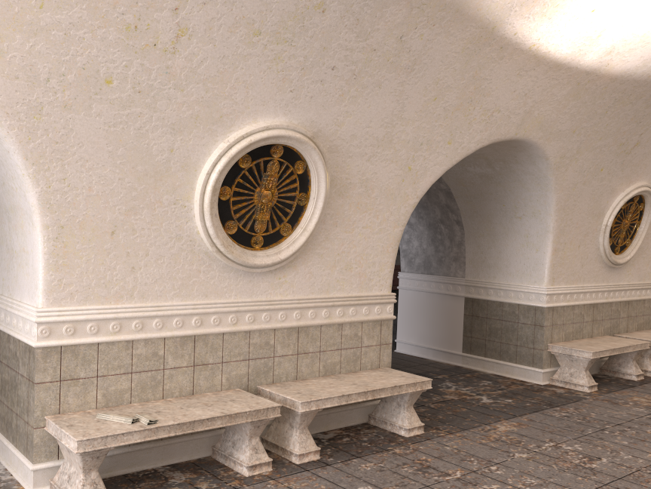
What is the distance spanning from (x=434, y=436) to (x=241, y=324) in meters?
2.05

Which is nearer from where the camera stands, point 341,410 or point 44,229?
point 44,229

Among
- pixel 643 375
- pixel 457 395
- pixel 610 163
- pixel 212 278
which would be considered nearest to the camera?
pixel 212 278

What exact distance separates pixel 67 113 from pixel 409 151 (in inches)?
119

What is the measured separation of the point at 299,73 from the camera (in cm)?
498

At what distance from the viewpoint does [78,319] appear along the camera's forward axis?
4628mm

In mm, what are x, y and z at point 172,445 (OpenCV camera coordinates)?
(-1163, 1533, 5128)

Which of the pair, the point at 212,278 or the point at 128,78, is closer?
the point at 128,78

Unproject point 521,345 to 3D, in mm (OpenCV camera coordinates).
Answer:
(2531, 1306, 8521)

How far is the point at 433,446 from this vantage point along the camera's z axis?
18.7 ft

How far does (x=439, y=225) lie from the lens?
31.3 ft

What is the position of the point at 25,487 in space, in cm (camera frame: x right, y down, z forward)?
(-202, 163, 456)

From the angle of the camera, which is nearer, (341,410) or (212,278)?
(212,278)

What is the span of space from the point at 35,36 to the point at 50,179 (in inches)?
35.8

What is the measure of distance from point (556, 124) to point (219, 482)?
4.93m

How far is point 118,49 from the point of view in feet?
13.7

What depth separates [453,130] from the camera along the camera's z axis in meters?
6.28

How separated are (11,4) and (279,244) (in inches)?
104

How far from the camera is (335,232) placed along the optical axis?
235 inches

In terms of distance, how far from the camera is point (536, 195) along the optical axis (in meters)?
8.04

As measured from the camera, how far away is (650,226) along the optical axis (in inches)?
381

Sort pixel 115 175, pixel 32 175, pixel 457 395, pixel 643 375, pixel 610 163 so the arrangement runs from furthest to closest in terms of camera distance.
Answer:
pixel 643 375, pixel 610 163, pixel 457 395, pixel 115 175, pixel 32 175

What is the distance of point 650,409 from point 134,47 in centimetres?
638
